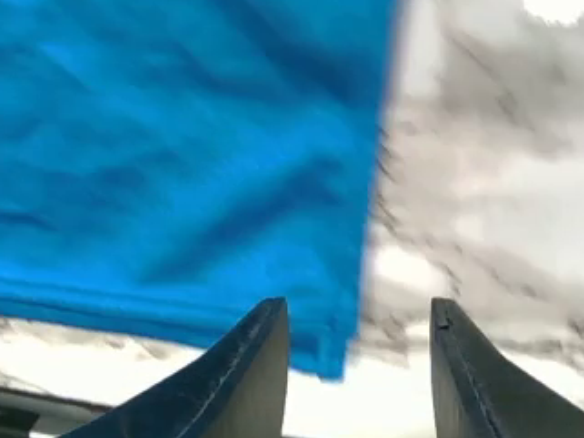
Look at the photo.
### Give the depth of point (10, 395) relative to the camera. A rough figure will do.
30 centimetres or so.

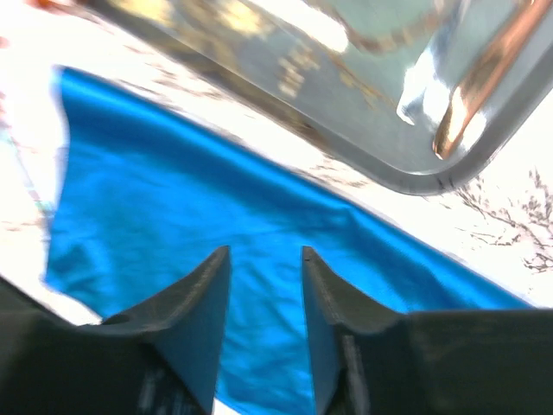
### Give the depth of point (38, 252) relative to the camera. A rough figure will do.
36 centimetres or so.

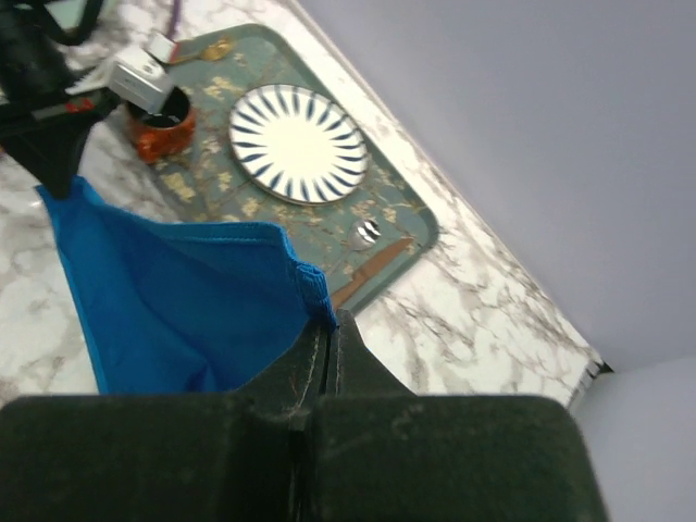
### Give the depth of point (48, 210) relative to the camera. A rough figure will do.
43 centimetres or so.

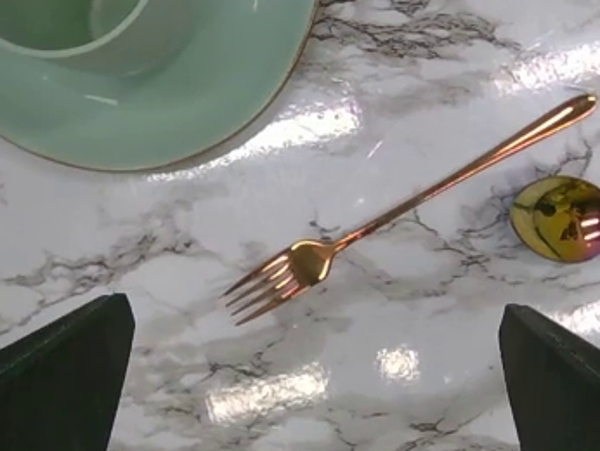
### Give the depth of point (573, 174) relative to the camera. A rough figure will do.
34 centimetres or so.

